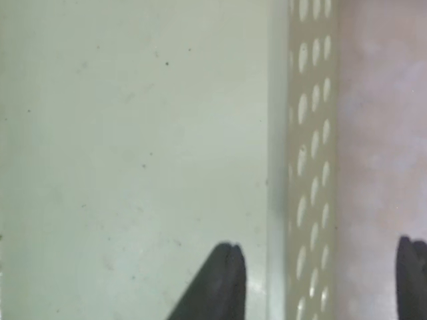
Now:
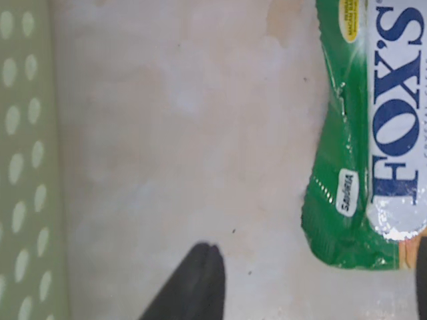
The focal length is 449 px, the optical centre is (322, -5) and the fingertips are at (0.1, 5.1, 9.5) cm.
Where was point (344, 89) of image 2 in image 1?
out of view
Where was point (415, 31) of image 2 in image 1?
out of view
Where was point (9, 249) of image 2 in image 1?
[309, 76]
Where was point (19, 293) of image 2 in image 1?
[312, 122]
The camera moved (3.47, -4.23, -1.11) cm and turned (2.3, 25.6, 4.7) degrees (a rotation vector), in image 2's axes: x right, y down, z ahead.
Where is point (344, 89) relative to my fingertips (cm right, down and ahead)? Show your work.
Same point in image 1: out of view, so can't triangulate
Depth ≈ 19.1 cm
Right of the camera ≈ 0.9 cm
Down from the camera ≈ 3.7 cm
Offset = (right, down, depth) - fingertips = (0.9, 3.7, 19.1) - (0.1, 5.1, 9.5) = (0.8, -1.4, 9.6) cm
Would closing now pinch that exact spot? no
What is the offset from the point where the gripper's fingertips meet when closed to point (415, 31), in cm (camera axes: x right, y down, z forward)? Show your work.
Same point in image 1: out of view, so can't triangulate
Depth ≈ 19.6 cm
Right of the camera = (x - centre x) · depth / focal length = (415 - 322) · 19.6 / 449 = 4.1 cm
Down from the camera = (y - centre y) · depth / focal length = (31 - (-5)) · 19.6 / 449 = 1.6 cm
Offset = (right, down, depth) - fingertips = (4.1, 1.6, 19.6) - (0.1, 5.1, 9.5) = (4.0, -3.5, 10.1) cm
Would closing now pinch that exact spot? no
